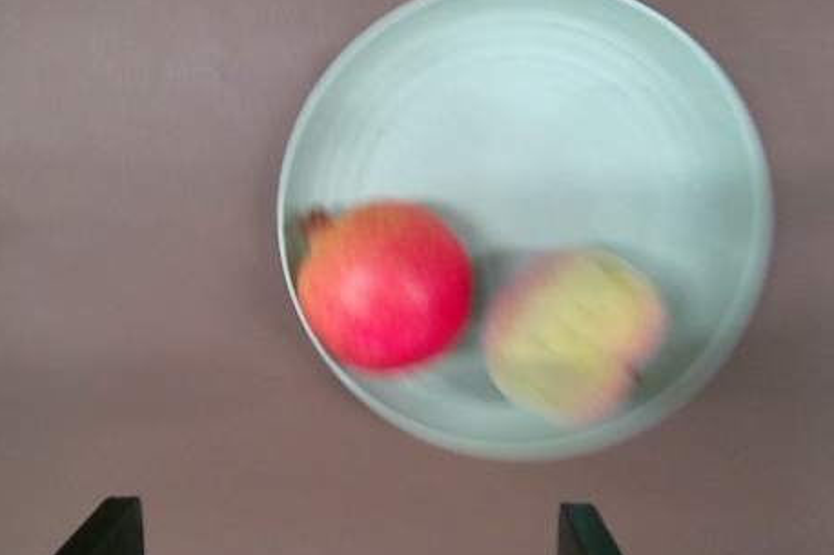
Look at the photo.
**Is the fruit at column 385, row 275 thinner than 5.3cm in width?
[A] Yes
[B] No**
[B] No

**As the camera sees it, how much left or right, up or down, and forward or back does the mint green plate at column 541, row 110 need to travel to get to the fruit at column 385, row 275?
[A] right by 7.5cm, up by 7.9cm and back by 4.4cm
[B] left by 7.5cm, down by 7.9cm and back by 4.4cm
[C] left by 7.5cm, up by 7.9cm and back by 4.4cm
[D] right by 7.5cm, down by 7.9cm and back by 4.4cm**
[B] left by 7.5cm, down by 7.9cm and back by 4.4cm

